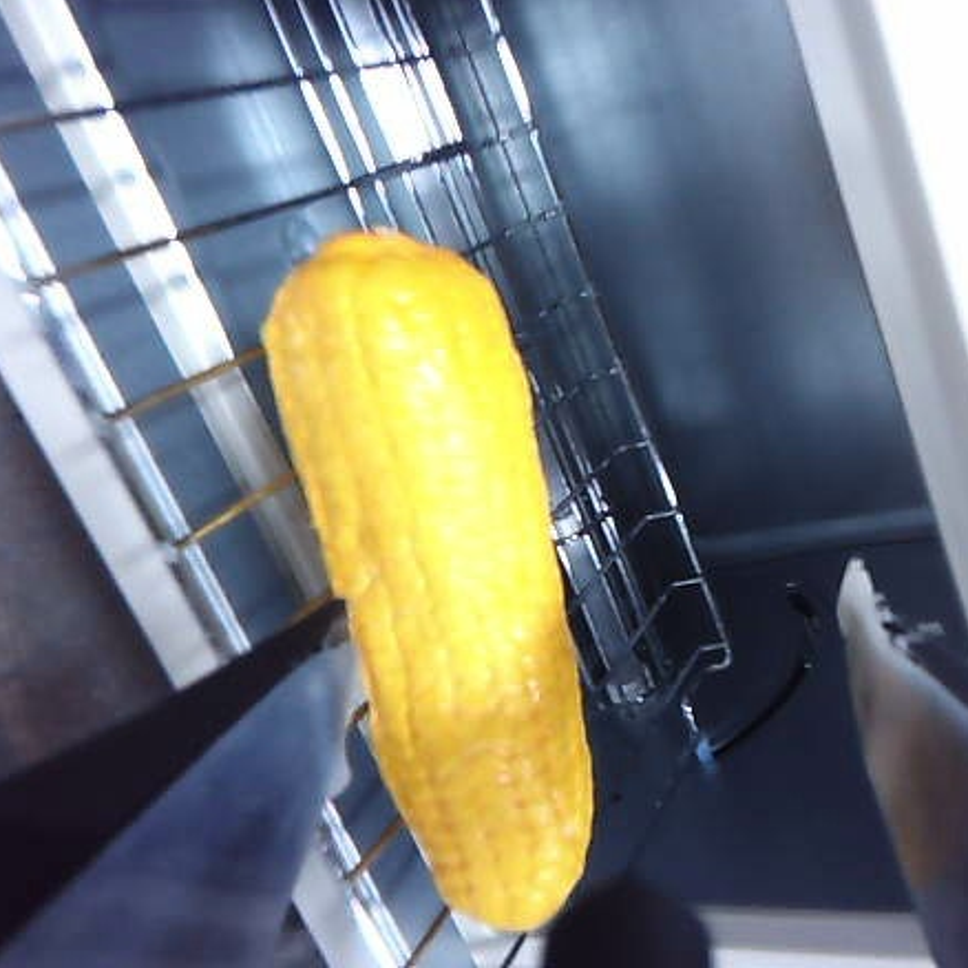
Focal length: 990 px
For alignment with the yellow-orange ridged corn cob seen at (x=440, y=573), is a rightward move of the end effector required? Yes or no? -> no
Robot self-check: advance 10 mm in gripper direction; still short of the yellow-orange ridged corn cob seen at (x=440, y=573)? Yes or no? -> yes
